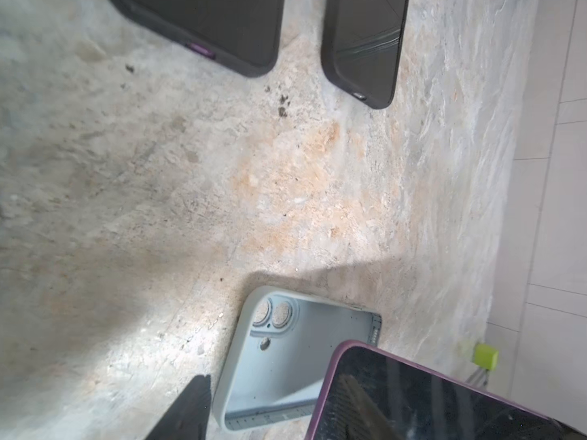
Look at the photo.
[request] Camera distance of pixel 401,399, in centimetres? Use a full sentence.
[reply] Along the camera's viewing axis, pixel 401,399 is 15.2 cm out.
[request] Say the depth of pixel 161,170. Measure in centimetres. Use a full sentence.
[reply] From the viewpoint of this photo, pixel 161,170 is 11.0 cm away.
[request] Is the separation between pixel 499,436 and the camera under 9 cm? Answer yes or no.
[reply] no
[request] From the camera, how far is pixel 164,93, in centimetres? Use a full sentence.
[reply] Pixel 164,93 has a depth from the camera of 10.9 cm.
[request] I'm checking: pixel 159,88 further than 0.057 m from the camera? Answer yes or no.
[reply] yes
